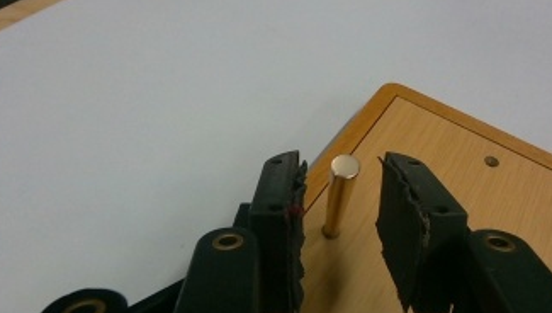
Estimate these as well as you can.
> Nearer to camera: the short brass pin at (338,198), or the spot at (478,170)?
The short brass pin at (338,198).
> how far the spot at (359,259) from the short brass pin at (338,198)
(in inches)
1.4 in.
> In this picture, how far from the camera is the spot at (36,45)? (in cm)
23.2 cm.
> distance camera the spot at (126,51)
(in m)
0.227 m.
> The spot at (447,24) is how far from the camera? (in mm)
240 mm.
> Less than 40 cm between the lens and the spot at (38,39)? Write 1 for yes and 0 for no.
1
